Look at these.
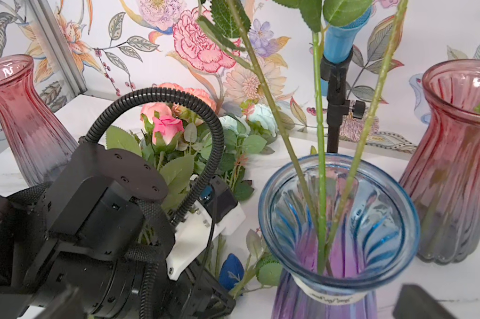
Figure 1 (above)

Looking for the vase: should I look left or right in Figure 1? right
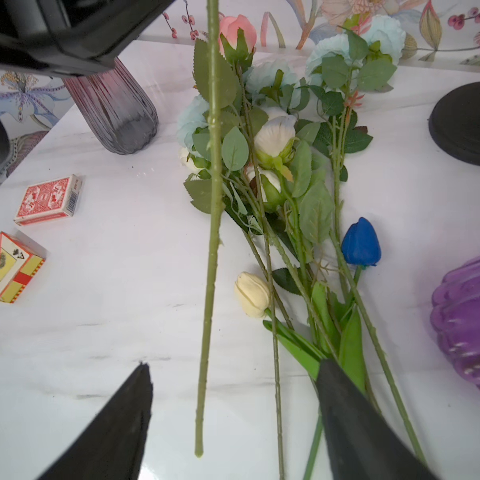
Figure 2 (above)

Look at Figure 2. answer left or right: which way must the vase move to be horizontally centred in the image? right
